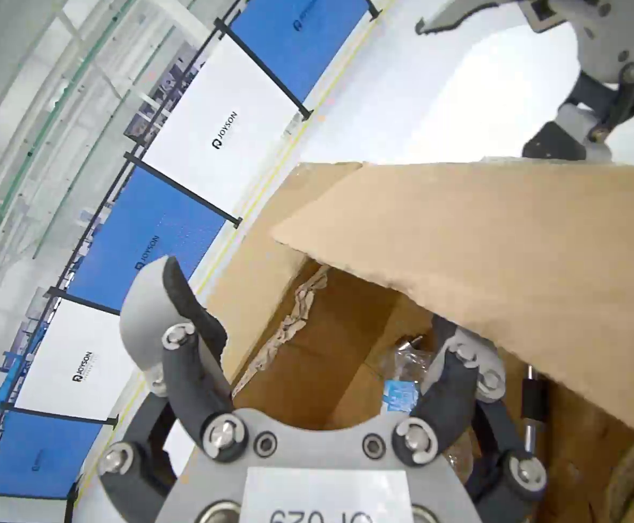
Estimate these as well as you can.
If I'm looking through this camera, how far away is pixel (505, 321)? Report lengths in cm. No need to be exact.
9cm
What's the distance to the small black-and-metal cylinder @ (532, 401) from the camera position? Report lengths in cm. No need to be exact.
19cm
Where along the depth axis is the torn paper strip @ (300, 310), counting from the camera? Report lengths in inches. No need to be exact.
10in
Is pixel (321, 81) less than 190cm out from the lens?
Nope
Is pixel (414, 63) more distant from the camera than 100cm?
Yep
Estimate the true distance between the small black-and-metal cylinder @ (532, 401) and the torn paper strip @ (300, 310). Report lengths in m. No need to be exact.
0.21m
